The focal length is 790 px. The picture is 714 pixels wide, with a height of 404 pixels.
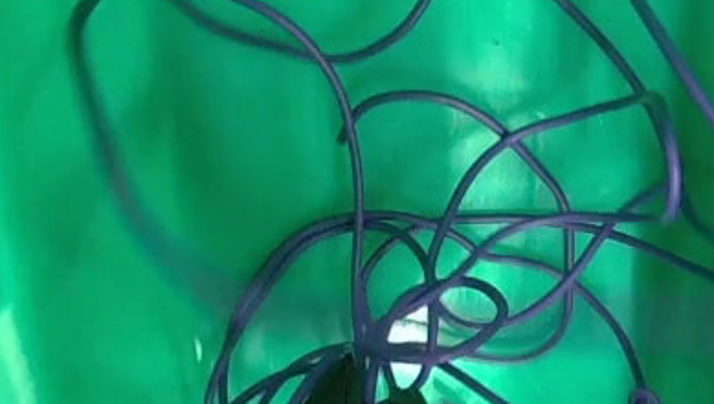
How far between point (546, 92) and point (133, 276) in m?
0.08

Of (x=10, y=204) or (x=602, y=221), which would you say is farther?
(x=602, y=221)

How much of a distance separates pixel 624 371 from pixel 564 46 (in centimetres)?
7.4

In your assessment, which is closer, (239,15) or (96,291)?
(96,291)

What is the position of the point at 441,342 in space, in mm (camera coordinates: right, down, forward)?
(18, 30, 166)

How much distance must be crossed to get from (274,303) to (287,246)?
1.4cm

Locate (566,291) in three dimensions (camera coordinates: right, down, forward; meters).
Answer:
(0.043, 0.018, 0.161)

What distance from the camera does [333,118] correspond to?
151 mm

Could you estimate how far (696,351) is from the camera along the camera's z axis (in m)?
0.15

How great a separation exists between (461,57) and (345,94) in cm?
2.2

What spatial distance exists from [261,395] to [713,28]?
0.11m

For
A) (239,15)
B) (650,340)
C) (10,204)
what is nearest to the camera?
(10,204)

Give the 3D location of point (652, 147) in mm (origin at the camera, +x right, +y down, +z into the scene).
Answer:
(58, -10, 155)

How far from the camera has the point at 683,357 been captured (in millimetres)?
158

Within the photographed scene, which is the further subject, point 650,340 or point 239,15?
point 650,340

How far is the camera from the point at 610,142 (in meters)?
0.15

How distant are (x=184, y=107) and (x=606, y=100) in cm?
7.9

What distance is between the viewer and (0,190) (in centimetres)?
7.5

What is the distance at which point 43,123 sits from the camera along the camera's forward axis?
0.09 m

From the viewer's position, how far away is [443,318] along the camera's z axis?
0.538 ft

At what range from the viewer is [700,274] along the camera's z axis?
14.9 centimetres

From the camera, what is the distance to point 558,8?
0.481 ft

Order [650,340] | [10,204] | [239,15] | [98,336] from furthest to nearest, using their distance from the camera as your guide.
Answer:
[650,340], [239,15], [98,336], [10,204]
